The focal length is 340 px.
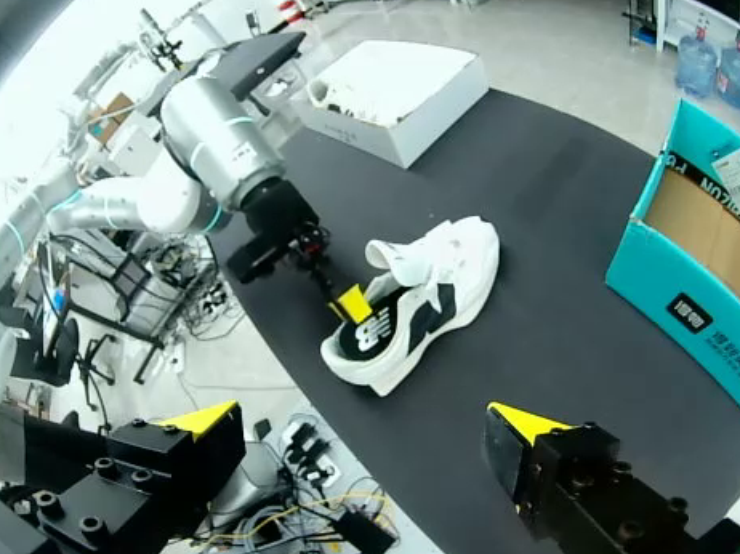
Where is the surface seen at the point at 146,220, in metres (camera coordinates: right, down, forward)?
(-0.305, -0.081, 0.387)

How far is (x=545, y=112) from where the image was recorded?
55.5 cm

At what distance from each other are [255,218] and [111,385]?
2675 mm

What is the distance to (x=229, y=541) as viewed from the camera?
836 mm

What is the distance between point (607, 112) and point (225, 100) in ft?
6.342

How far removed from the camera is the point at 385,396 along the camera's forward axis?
1.489 ft

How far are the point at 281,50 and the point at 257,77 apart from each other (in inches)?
7.54

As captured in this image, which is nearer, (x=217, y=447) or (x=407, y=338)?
(x=217, y=447)

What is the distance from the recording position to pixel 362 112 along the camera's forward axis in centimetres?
61.8

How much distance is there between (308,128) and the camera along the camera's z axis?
823 mm

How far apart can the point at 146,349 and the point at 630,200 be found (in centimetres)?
258.4

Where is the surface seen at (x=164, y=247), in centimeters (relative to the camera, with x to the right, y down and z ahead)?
(-147.6, -22.6, 211.3)

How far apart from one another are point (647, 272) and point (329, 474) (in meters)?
1.114

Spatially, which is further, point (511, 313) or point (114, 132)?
point (114, 132)

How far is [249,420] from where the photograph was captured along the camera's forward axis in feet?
4.609

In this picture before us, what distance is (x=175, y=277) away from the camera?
1.900 m

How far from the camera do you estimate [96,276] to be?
6.180 ft

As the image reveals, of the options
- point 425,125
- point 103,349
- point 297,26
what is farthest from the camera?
point 297,26

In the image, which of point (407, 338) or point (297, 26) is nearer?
point (407, 338)

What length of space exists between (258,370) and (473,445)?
1329 mm

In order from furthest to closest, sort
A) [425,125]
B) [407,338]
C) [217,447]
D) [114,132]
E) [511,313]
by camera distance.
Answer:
[114,132] → [425,125] → [511,313] → [407,338] → [217,447]

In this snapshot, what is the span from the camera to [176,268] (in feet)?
6.383

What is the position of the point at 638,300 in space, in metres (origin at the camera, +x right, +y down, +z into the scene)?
(0.351, 0.027, 0.341)
